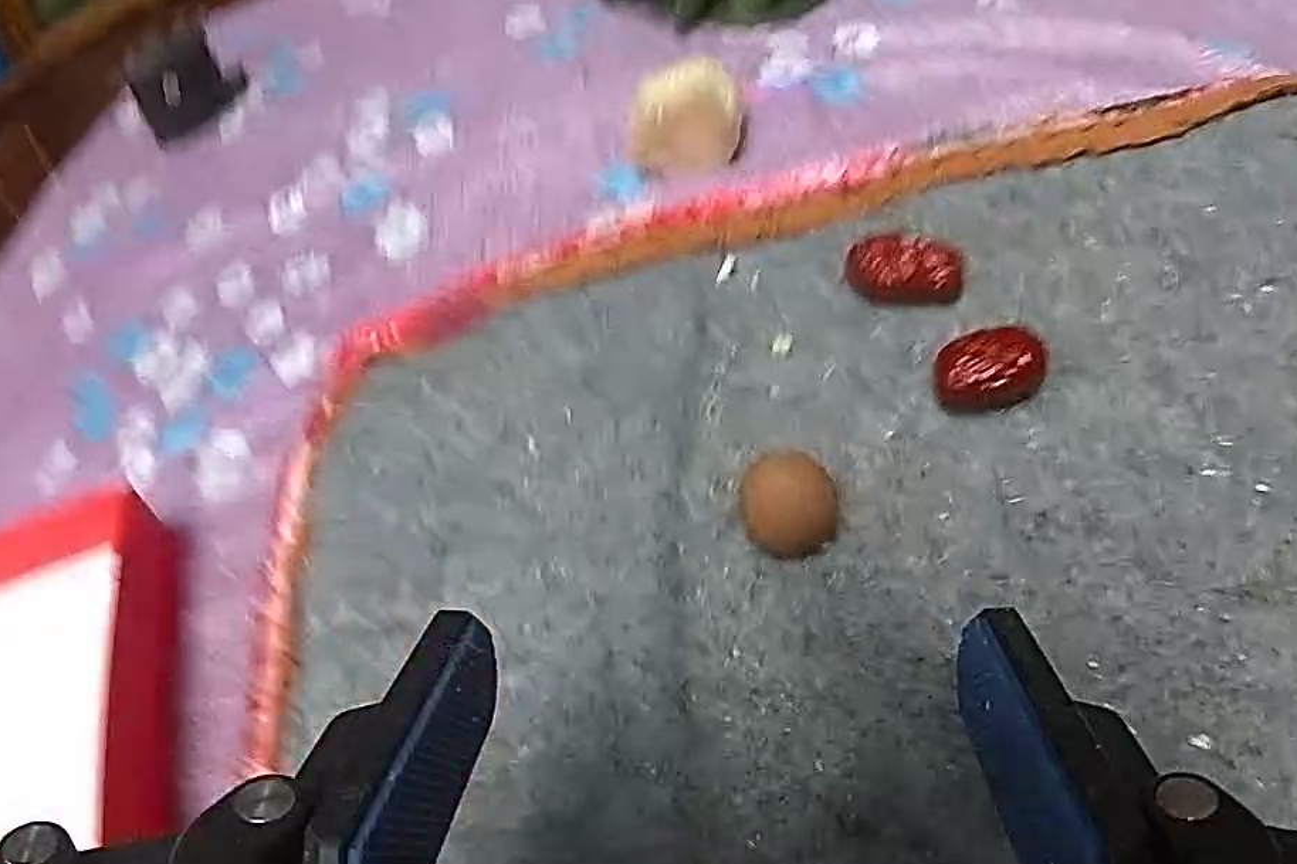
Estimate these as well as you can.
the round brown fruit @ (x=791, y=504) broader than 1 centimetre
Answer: Yes.
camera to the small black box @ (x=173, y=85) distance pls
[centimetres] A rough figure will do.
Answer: Estimated at 42 centimetres.
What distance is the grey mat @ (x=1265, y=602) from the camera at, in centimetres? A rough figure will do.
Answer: It's about 15 centimetres away.
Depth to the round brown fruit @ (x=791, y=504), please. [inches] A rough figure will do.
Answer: Looks like 7 inches.
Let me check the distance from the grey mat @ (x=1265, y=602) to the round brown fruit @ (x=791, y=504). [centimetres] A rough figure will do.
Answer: About 10 centimetres.
